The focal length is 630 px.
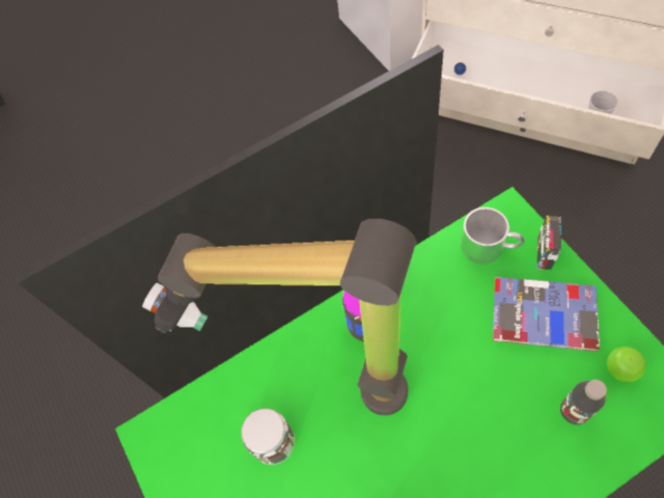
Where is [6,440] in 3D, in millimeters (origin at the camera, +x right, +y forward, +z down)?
(-1057, 2035, 622)

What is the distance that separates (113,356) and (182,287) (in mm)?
743

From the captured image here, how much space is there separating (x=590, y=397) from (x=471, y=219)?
0.429 metres

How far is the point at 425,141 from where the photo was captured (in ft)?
5.276

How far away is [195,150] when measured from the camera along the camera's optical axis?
252.1 centimetres

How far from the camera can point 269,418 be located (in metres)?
1.087

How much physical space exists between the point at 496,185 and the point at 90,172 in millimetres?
1592

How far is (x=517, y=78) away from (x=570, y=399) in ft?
4.445

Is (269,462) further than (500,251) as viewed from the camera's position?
No

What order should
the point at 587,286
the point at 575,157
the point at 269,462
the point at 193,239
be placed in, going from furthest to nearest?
the point at 575,157 > the point at 587,286 > the point at 269,462 > the point at 193,239

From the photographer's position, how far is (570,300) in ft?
4.050

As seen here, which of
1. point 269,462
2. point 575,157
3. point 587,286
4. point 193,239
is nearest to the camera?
point 193,239

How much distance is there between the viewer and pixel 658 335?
199.0 centimetres

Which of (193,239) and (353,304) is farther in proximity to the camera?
(353,304)

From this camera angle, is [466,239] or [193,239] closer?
[193,239]

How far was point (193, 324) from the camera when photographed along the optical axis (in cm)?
114.6

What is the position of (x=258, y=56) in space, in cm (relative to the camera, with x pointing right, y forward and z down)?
(-31.9, 273.2, -84.0)

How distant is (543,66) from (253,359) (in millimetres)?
1502

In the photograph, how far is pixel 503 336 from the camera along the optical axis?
1213mm

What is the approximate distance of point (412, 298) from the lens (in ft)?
4.205

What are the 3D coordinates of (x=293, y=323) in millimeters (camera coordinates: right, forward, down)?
(-80, 1281, 152)

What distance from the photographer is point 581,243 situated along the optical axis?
2166mm

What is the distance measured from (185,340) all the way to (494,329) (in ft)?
2.875
